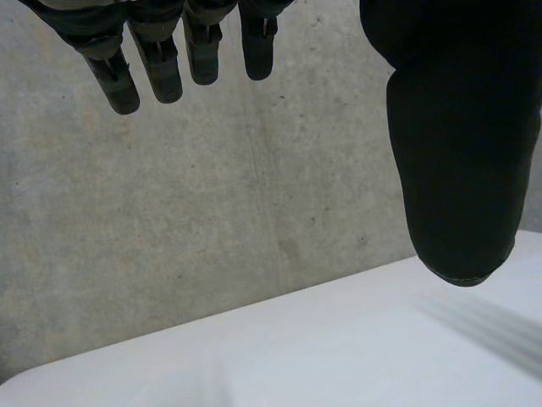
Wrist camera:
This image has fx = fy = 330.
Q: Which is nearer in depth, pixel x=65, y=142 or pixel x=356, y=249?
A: Between pixel x=65, y=142 and pixel x=356, y=249, the one closer to the camera is pixel x=65, y=142.
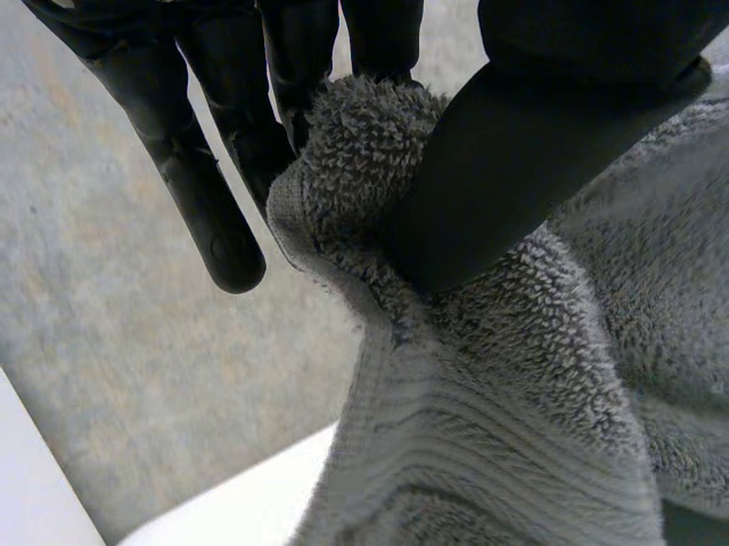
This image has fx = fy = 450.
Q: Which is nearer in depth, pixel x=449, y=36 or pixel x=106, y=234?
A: Between pixel x=449, y=36 and pixel x=106, y=234, the one closer to the camera is pixel x=106, y=234.
